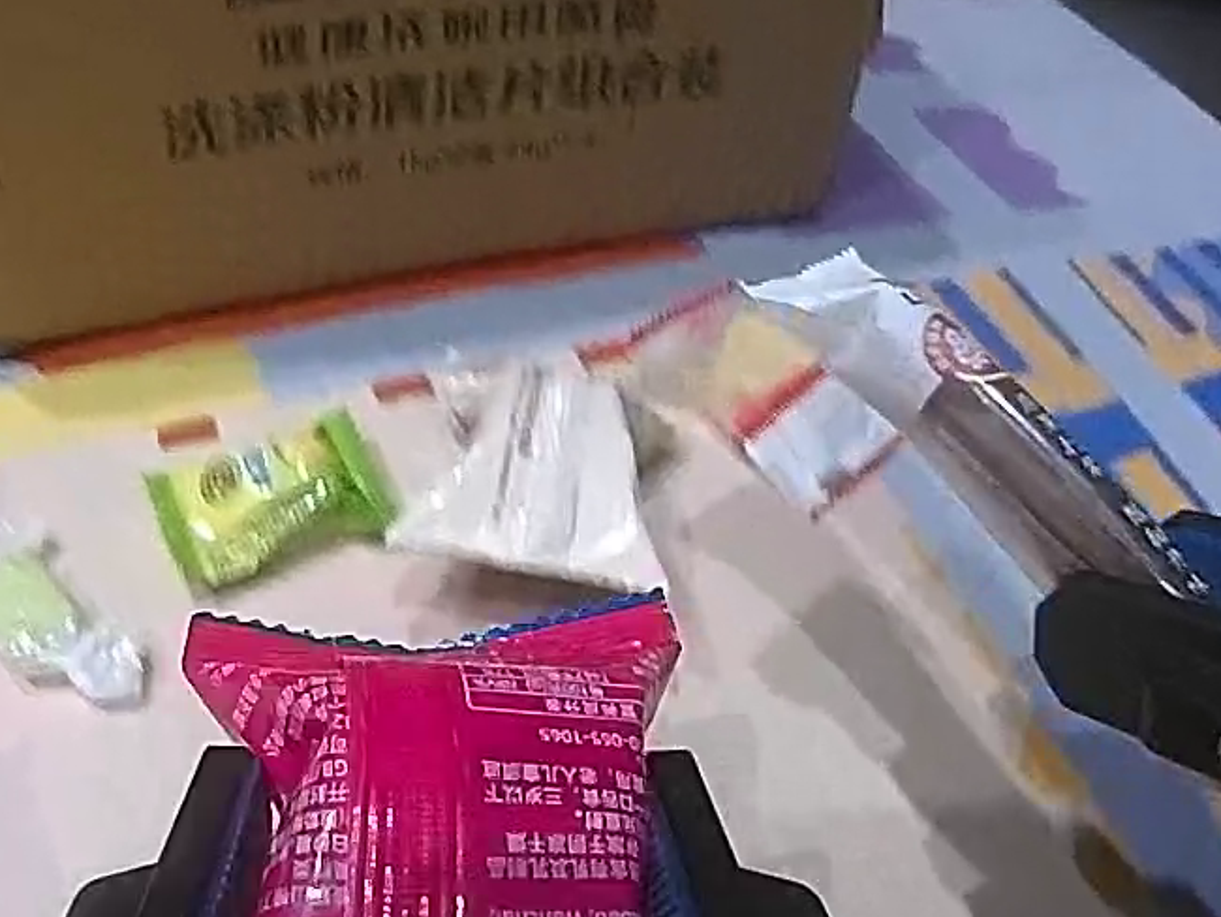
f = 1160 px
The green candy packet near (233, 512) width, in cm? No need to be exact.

approximately 2 cm

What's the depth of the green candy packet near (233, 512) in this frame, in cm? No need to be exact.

approximately 23 cm

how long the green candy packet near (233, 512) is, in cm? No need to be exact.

approximately 5 cm

